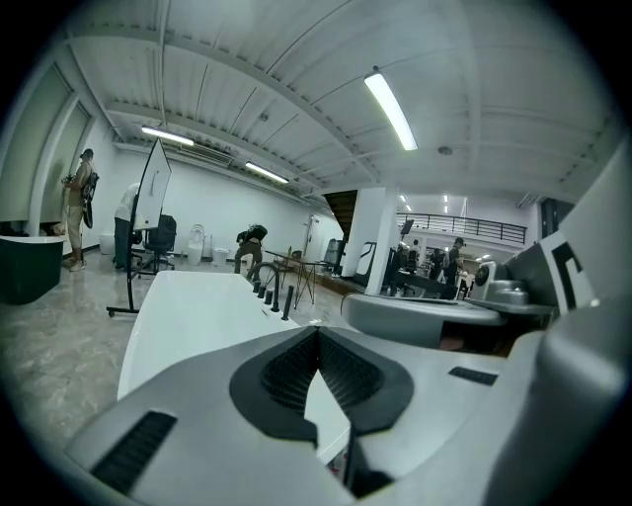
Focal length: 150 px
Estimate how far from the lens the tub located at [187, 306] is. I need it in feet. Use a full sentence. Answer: The tub located at [187, 306] appears at a camera distance of 2.2 ft.
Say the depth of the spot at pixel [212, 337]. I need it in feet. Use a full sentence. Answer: The scene depth at the spot at pixel [212, 337] is 1.8 ft.
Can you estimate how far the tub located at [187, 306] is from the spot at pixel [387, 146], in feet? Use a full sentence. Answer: A string stretched from the spot at pixel [387, 146] to the tub located at [187, 306] would measure 11.0 ft.
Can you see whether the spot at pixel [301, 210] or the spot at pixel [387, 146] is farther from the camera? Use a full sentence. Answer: Depth comparison of the spot at pixel [301, 210] and the spot at pixel [387, 146]: the farther is the spot at pixel [301, 210].
